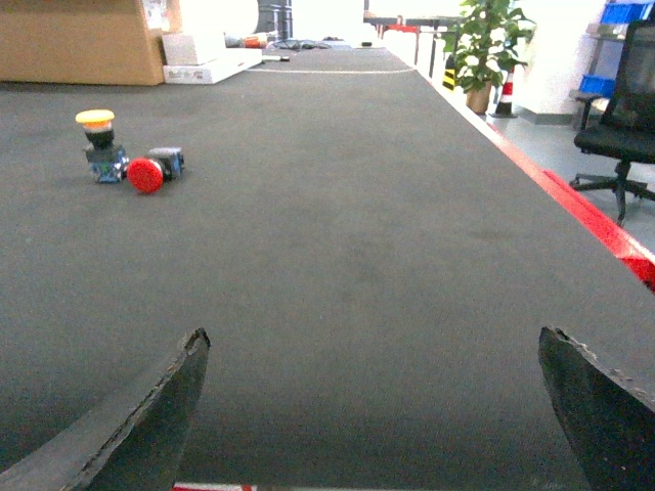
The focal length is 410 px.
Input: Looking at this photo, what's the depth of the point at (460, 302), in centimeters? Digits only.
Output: 30.4
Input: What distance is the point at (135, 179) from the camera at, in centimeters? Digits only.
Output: 45.4
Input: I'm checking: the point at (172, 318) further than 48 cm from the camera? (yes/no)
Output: no
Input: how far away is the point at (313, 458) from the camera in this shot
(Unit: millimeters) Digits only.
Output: 214
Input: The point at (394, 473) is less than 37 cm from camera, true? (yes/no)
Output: yes
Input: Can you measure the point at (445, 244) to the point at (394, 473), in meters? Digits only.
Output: 0.218
